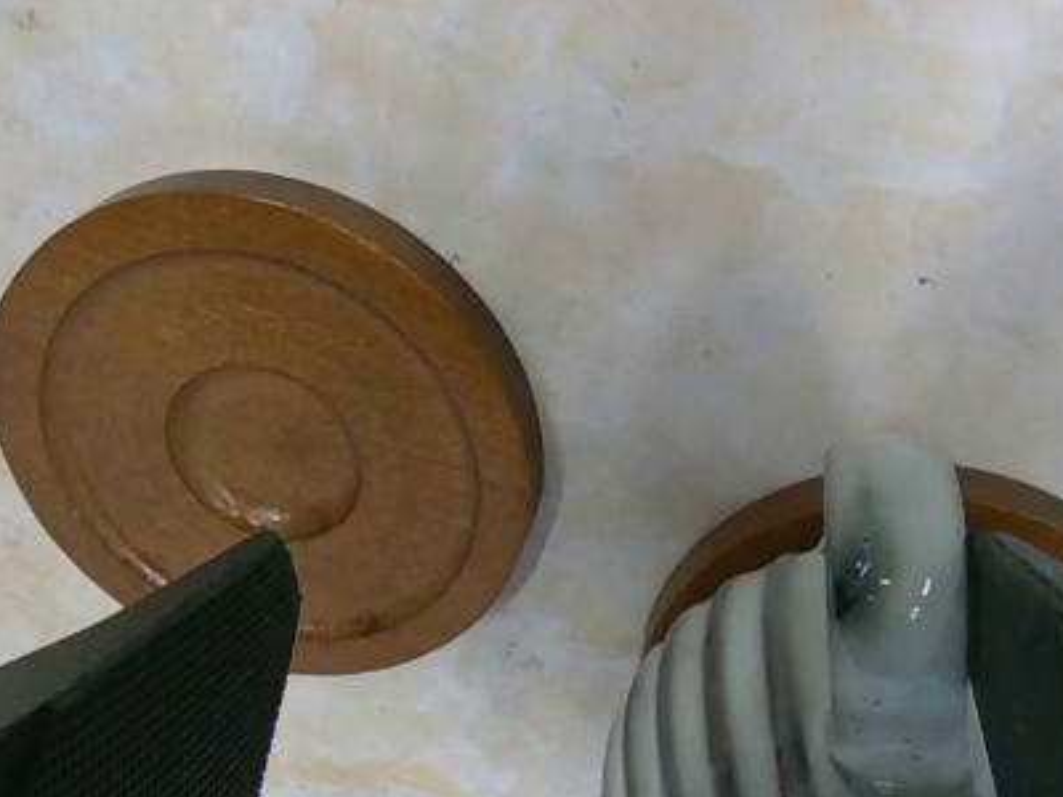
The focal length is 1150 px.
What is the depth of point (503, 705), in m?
0.26
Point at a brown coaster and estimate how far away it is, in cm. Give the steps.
Pixel: (259, 378)
Opposite edges: (0, 304), (533, 518)
Apparent size = √((533 - 0)² + (518 - 304)²) = 574 px
Physical size ≈ 10.8 cm
Distance from the camera = focal length · physical size / apparent size = 1150 · 10.8 / 574 = 21.6 cm
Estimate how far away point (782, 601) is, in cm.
18.0
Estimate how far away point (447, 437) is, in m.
0.22
